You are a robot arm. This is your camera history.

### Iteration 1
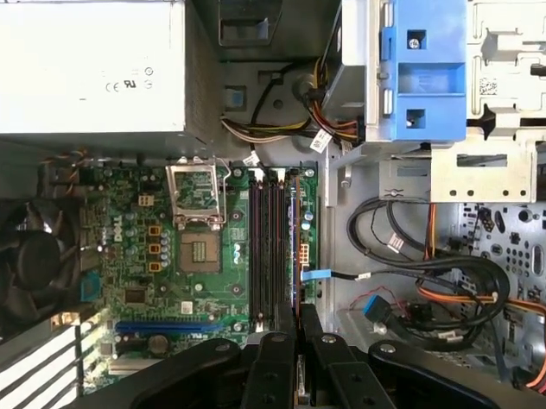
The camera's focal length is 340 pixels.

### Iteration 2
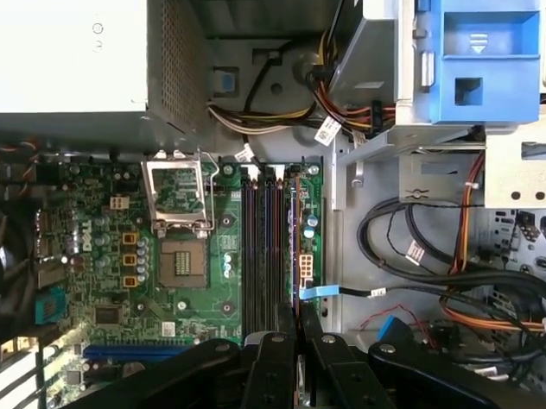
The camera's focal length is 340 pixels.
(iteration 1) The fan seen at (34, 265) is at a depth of 24.5 cm.

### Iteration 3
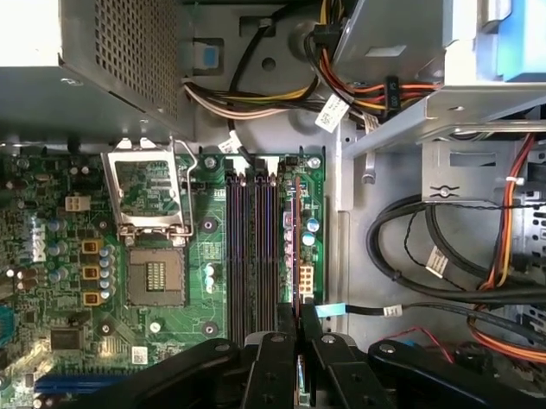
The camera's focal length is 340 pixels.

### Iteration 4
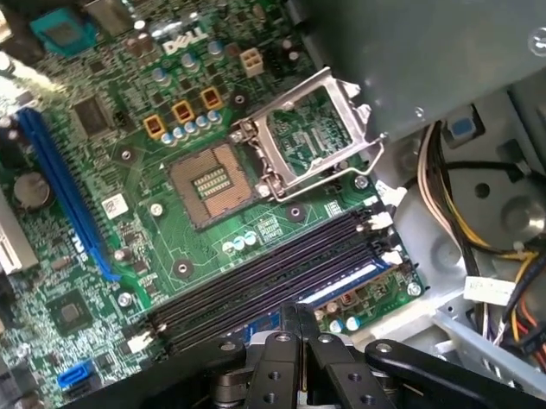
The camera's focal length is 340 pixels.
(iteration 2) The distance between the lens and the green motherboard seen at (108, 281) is 29.4 cm.

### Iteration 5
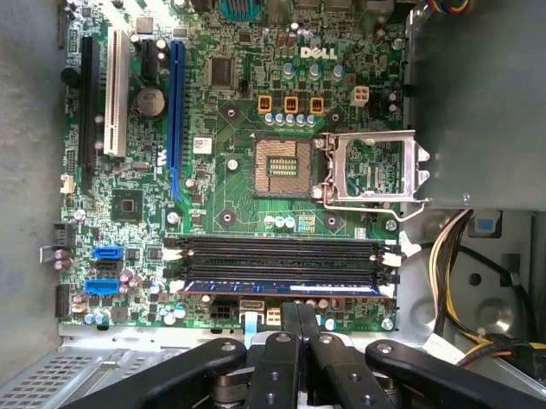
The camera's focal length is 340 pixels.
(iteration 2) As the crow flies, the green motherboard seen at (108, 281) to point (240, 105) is 19.2 cm.
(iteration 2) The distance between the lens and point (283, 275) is 28.7 cm.
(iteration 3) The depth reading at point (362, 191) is 25.2 cm.
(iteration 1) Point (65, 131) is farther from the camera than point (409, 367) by 10.6 cm.
